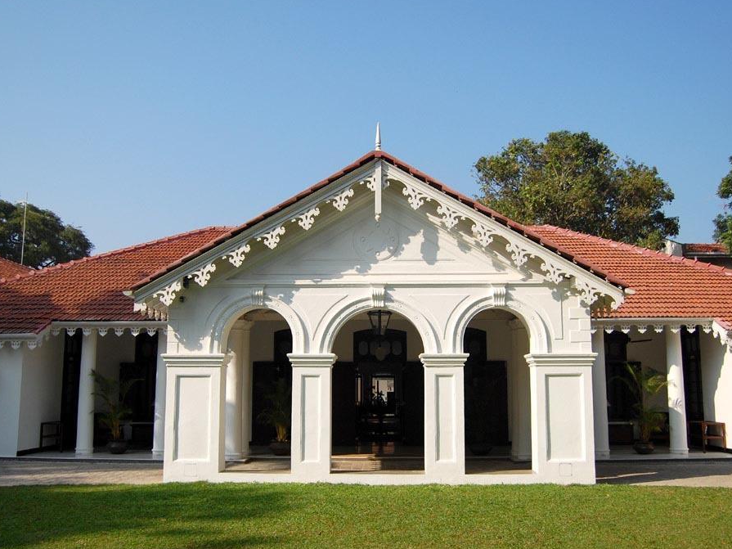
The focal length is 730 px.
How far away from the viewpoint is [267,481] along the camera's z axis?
11.7 metres

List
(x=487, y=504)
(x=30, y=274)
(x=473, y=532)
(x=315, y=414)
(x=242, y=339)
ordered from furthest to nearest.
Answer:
(x=30, y=274), (x=242, y=339), (x=315, y=414), (x=487, y=504), (x=473, y=532)

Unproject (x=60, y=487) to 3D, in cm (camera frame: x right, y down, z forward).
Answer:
(-493, 344, 1181)

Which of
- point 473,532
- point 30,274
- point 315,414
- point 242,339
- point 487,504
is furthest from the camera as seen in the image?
point 30,274

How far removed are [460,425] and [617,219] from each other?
26607mm

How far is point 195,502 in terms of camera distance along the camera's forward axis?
10.1m

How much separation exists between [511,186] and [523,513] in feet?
98.3

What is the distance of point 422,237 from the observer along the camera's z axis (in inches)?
476

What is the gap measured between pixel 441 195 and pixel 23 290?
11.2 metres

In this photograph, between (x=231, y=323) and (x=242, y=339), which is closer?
(x=231, y=323)

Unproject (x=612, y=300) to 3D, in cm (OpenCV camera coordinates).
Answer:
(394, 42, 1160)

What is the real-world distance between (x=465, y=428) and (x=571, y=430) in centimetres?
428

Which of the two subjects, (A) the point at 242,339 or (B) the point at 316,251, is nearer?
(B) the point at 316,251

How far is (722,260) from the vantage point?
30484mm

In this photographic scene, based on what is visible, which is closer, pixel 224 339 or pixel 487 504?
pixel 487 504

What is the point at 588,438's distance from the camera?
38.2ft

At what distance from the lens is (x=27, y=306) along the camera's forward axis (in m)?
16.6

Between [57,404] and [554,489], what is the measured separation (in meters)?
12.2

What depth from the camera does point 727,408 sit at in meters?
15.9

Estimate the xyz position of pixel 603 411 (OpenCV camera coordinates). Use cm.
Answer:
(501, 289, 1535)

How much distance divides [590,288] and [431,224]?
2735mm

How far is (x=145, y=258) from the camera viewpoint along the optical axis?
19262 millimetres

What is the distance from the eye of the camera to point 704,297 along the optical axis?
16273mm
